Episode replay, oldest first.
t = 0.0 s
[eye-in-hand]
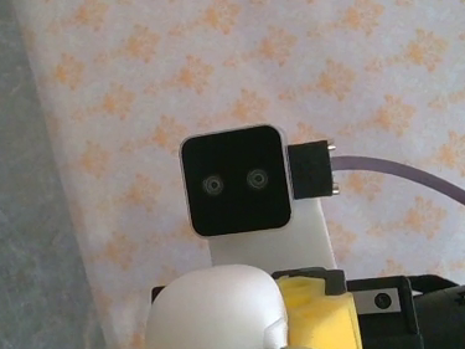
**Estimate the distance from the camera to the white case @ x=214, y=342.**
0.081 metres

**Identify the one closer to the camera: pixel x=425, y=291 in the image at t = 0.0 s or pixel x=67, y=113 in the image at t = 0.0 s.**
Pixel x=425, y=291 in the image at t = 0.0 s

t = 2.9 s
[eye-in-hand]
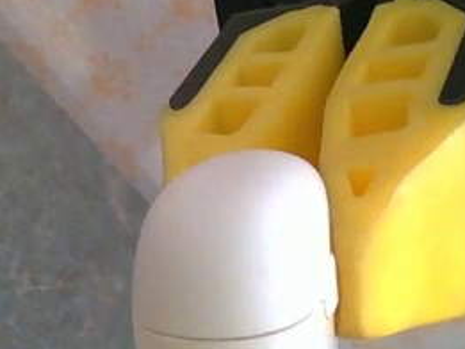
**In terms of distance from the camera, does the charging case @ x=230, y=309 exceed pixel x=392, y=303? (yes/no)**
No

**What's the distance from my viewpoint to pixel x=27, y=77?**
0.679 metres

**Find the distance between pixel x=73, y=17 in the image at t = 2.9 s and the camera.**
0.713 metres

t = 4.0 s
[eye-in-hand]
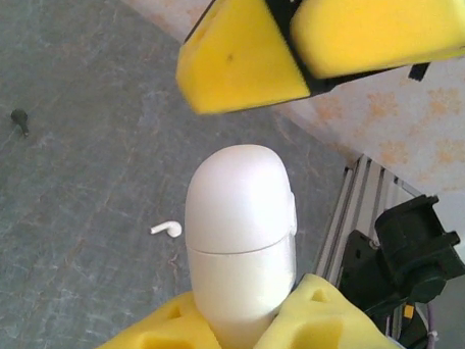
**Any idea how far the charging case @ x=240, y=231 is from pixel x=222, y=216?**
0.004 metres

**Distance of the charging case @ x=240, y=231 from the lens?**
0.072 metres

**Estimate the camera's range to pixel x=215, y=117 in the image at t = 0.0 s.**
0.707 metres

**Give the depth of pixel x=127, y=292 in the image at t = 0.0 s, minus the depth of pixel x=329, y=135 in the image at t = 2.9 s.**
0.615 metres

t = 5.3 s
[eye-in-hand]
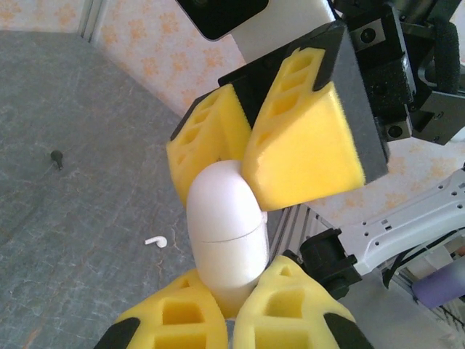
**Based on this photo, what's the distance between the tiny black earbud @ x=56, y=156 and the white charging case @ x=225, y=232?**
0.445 metres

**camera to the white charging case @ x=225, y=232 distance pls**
0.075 metres

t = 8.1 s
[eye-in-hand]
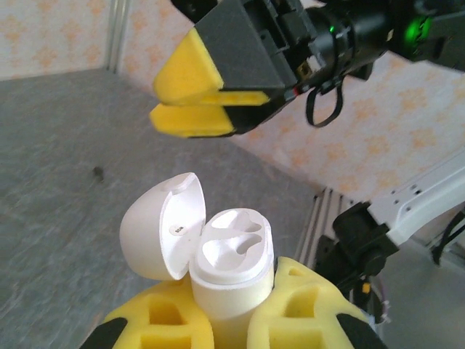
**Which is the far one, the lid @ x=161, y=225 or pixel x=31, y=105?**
Pixel x=31, y=105

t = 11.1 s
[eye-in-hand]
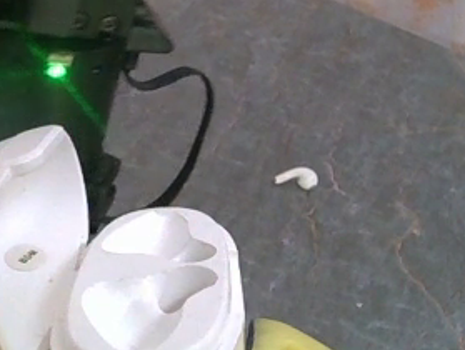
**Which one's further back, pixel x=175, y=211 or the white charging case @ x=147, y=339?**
Pixel x=175, y=211

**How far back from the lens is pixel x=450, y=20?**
0.815 metres

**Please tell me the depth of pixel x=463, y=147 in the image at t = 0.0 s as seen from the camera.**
0.654 metres

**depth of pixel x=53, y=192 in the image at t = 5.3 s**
0.394 metres

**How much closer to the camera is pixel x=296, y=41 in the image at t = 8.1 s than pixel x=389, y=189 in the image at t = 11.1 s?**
0.377 metres

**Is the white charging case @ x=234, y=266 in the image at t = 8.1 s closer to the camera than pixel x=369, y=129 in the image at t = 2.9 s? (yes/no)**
Yes

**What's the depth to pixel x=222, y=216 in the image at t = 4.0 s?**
0.072 metres

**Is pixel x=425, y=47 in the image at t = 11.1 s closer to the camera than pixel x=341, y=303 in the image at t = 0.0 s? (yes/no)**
No

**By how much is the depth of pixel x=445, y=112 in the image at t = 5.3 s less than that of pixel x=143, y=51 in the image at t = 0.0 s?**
0.526 metres

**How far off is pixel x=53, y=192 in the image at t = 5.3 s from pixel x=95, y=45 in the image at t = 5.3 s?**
0.567 metres

